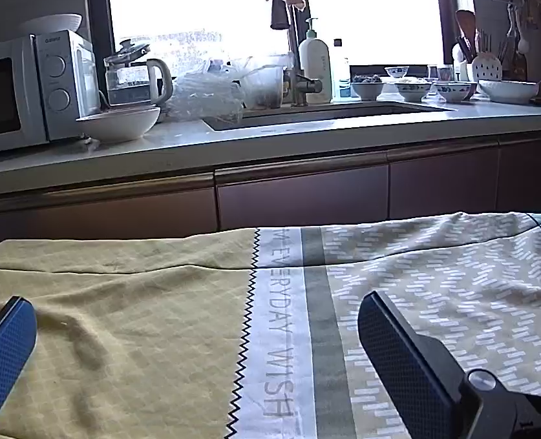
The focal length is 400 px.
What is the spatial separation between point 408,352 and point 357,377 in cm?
17.7

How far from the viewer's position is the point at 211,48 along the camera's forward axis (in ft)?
4.034

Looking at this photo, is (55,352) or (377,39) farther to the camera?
(377,39)

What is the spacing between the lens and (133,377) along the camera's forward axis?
0.820 ft

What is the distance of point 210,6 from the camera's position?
46.93 inches

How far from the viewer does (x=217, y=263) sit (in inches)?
15.91

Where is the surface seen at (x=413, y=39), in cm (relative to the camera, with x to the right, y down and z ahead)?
(61.2, -70.7, 143.2)

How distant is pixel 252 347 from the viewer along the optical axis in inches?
11.26

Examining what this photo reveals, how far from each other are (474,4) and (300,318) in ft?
5.054

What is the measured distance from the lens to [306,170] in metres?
0.703

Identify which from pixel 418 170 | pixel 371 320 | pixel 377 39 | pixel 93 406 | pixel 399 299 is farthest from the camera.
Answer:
pixel 377 39

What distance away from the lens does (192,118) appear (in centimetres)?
101.7

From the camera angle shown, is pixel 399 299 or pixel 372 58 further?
pixel 372 58

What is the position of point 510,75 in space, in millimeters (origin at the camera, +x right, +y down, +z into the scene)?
(1005, -542, 1328)

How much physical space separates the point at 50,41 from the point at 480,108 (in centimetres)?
109.9

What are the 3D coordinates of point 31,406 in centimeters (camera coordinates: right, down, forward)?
(-15.1, 13.0, 20.8)

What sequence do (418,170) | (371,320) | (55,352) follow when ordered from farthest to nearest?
1. (418,170)
2. (55,352)
3. (371,320)

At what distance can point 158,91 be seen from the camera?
1.053m

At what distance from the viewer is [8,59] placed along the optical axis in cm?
65.1

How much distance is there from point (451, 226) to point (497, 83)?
99.3 cm

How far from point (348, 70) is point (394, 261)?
99.9 centimetres

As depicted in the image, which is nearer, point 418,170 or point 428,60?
point 418,170

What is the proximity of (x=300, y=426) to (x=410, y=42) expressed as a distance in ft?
5.173
